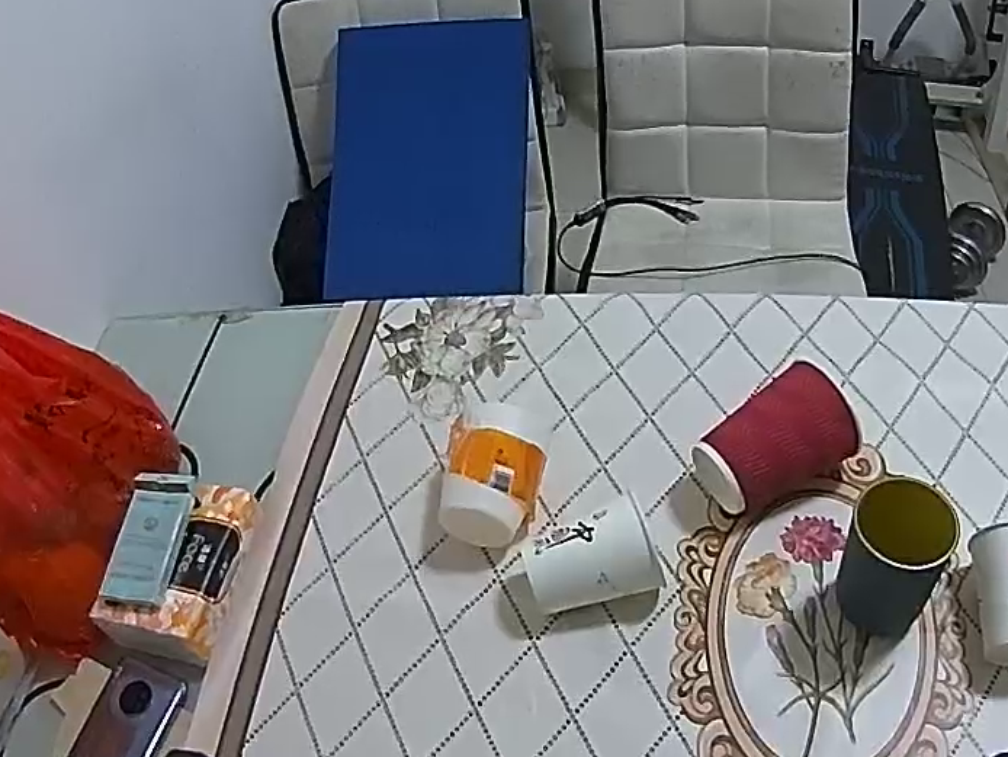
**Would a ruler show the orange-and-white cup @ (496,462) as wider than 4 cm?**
Yes

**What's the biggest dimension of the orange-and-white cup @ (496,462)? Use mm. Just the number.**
104

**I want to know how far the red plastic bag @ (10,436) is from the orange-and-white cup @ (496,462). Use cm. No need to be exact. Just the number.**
38

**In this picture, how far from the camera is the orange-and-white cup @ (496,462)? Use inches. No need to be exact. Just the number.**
25

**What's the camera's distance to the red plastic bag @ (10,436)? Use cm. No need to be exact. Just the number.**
57

